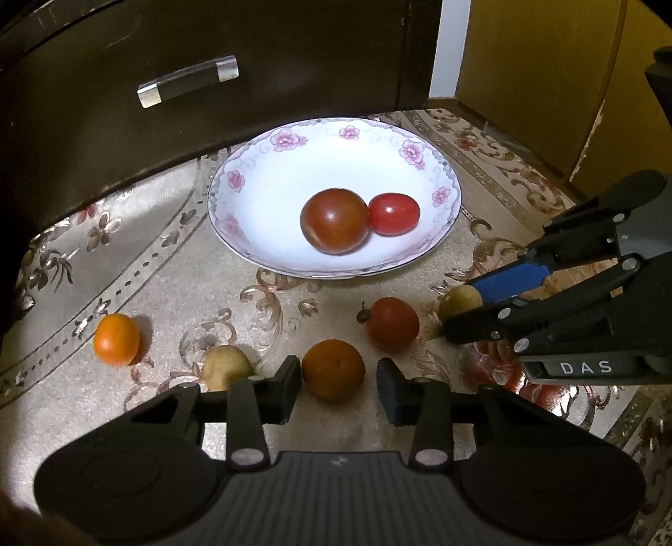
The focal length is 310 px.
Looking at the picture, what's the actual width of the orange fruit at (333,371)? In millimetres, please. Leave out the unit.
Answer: 30
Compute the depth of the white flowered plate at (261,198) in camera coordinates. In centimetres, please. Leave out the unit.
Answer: 23.2
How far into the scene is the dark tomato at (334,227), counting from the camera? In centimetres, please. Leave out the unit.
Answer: 17.7
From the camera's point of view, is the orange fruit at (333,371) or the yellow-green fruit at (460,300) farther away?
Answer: yellow-green fruit
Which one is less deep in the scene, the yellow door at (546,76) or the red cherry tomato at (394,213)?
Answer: red cherry tomato
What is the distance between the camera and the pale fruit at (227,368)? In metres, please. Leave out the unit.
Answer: 0.147
